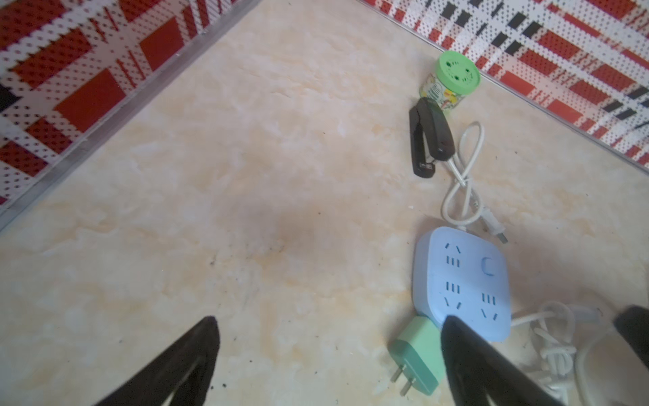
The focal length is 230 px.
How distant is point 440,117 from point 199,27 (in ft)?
1.278

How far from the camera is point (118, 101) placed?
292 millimetres

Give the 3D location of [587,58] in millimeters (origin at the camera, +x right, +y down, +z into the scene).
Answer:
(456, -235, 402)

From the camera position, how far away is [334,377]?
206mm

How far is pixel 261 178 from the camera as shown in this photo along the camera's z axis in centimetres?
25.6

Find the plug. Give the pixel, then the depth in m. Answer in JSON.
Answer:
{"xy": [417, 354], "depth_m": 0.204}

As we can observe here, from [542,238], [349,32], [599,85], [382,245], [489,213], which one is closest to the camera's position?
[382,245]

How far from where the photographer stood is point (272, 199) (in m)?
0.250

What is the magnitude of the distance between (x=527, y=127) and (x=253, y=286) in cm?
50.5

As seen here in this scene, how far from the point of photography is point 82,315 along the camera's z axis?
18.0cm

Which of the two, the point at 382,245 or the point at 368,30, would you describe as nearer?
the point at 382,245

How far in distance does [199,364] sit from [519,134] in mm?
513

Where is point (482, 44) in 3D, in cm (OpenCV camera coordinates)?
(29.9, -28.6, 44.6)

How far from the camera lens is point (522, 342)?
0.858 feet

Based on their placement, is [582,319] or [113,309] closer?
[113,309]

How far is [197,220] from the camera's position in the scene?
0.737 ft

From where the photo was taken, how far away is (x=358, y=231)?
0.261 meters

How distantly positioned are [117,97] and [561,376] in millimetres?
587

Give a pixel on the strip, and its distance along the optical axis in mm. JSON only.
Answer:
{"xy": [463, 281], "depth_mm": 236}
